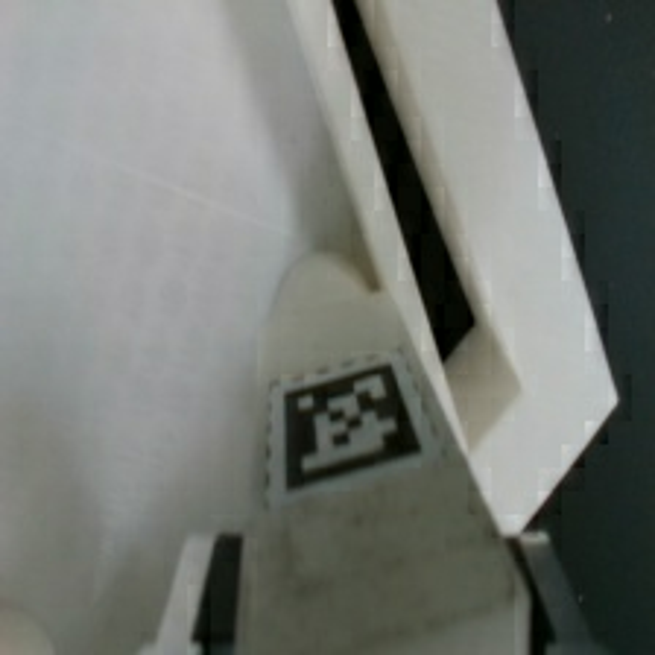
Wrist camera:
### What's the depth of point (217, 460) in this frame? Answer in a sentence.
The depth is 0.139 m.

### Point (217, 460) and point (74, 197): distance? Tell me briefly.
About 0.056 m.

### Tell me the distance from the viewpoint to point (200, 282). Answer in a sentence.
It's 0.129 m away.

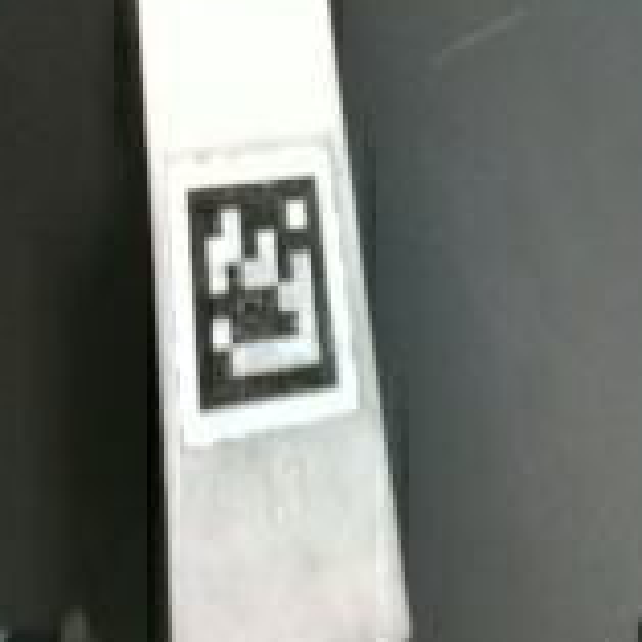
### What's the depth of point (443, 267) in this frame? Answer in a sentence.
The depth is 0.134 m.

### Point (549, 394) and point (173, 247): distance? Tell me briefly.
About 0.079 m.

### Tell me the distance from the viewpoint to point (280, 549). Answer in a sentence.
It's 0.083 m away.

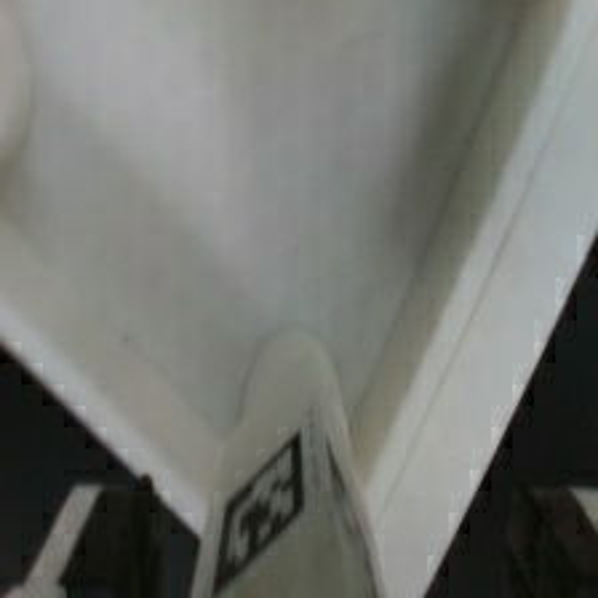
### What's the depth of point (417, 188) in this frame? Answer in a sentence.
The depth is 0.136 m.

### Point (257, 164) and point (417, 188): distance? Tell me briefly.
About 0.052 m.

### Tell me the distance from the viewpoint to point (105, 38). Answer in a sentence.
It's 0.127 m away.

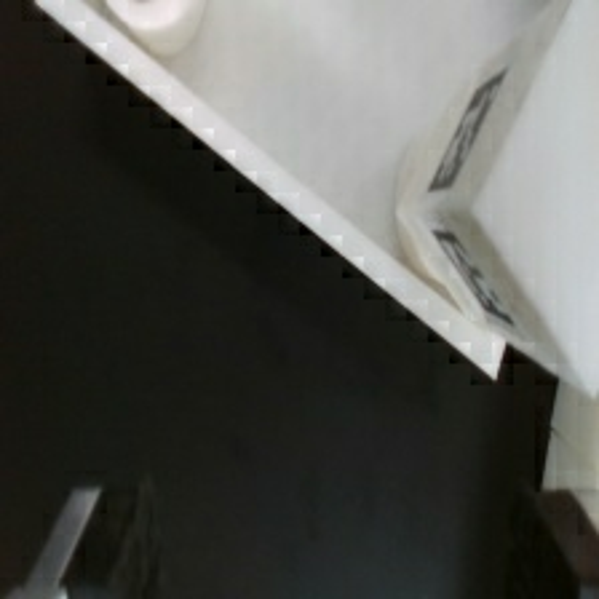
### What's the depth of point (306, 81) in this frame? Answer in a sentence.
The depth is 0.164 m.

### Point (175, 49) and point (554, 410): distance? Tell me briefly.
About 0.169 m.

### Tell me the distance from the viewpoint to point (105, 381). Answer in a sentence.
It's 0.172 m away.

